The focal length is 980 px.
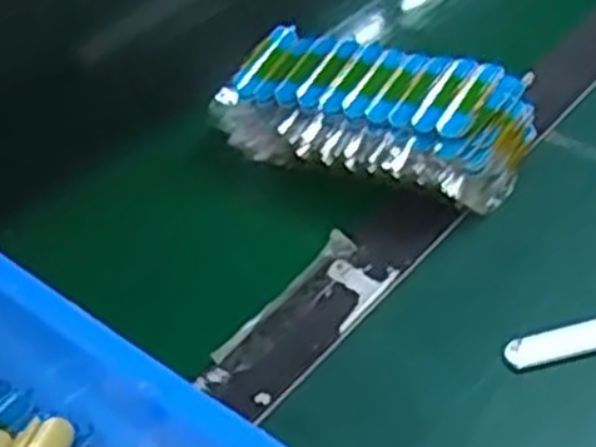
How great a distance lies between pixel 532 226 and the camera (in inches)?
21.08

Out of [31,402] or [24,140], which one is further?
[24,140]

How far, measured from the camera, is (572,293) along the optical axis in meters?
0.495

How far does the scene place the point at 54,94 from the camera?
5.788ft

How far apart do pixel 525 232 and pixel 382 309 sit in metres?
0.099

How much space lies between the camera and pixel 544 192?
1.824 feet

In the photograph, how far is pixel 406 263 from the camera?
0.520 metres

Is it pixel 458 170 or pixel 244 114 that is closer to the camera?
pixel 458 170

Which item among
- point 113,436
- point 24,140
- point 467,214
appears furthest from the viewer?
point 24,140

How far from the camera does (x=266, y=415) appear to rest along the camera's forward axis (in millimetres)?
448

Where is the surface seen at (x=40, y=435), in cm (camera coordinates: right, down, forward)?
(-10.1, 8.3, 39.1)

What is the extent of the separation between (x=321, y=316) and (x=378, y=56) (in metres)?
0.177

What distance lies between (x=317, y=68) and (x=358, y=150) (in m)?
0.066

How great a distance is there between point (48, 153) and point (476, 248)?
139.8 centimetres

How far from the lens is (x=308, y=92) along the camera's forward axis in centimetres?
56.8

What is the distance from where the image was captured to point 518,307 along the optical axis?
490mm

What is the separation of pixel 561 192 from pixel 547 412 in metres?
0.159

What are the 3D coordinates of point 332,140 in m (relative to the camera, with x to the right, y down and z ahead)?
(0.019, -0.046, 0.546)

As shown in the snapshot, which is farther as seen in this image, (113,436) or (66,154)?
(66,154)

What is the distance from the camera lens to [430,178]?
0.519 metres

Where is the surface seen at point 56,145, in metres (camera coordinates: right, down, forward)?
(-0.436, -0.141, 1.803)

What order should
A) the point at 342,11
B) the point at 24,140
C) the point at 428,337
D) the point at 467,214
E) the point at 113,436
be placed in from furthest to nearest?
the point at 342,11
the point at 24,140
the point at 467,214
the point at 428,337
the point at 113,436
